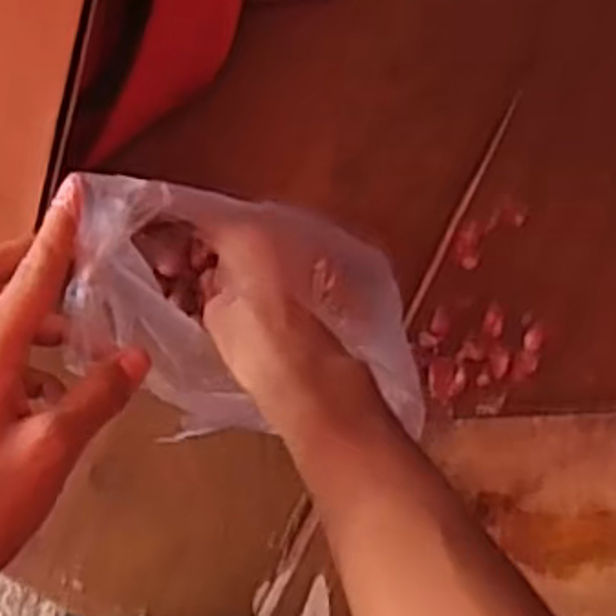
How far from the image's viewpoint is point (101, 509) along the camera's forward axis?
24.05 inches

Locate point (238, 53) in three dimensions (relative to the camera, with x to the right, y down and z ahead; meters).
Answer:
(-0.045, -0.164, 0.649)

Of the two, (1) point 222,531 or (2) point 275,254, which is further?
(1) point 222,531

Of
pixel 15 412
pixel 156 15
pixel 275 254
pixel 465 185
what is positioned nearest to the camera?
pixel 15 412

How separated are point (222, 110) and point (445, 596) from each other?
0.390 metres

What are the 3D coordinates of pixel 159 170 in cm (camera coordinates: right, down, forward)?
(-9.3, -8.6, 63.1)

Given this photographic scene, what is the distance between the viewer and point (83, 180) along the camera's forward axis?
0.405 metres

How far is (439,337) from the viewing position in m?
0.652

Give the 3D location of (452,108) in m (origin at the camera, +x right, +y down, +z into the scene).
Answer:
(0.093, -0.130, 0.671)

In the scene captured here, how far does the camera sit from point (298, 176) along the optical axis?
650 mm

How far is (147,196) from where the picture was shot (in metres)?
0.425

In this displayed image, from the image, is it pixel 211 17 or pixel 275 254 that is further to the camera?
pixel 211 17

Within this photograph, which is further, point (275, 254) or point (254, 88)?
point (254, 88)

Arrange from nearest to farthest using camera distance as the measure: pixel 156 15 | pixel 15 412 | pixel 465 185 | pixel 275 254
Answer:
pixel 15 412
pixel 275 254
pixel 156 15
pixel 465 185

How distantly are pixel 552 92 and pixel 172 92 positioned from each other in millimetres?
251

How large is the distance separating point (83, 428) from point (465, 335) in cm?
33.3

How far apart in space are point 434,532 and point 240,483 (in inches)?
10.45

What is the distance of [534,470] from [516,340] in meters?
0.080

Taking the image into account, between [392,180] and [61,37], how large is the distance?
0.246m

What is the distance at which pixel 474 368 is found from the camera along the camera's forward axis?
0.651 meters

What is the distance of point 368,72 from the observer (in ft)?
2.181

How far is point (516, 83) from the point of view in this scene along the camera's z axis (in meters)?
0.677

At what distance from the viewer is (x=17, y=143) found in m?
0.504
